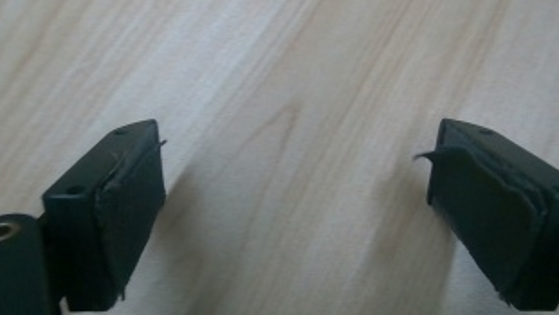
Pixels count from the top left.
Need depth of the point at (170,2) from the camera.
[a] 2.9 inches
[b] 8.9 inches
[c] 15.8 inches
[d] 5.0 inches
d
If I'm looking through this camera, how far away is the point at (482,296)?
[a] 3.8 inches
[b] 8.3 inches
a
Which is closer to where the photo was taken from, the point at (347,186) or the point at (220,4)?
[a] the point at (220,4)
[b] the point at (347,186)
b
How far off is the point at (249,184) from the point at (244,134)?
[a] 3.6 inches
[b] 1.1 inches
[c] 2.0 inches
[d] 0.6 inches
d
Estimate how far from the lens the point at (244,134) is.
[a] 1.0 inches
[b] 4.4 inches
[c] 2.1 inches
b
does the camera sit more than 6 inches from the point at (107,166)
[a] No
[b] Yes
a
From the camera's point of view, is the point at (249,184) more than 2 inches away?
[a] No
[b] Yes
b
